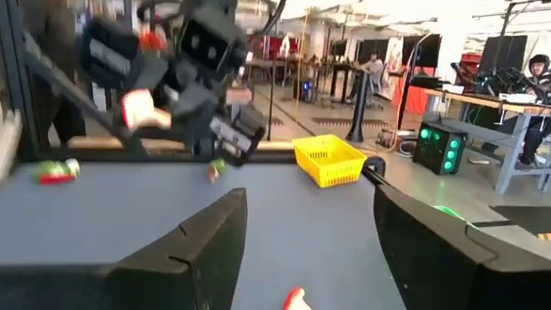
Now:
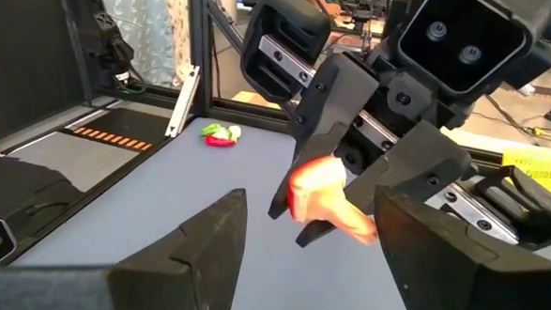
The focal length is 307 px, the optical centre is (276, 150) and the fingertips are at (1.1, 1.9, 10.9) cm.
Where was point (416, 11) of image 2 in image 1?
[184, 30]
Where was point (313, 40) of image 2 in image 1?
[129, 42]
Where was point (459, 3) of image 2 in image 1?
[199, 28]
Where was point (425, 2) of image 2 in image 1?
[186, 26]
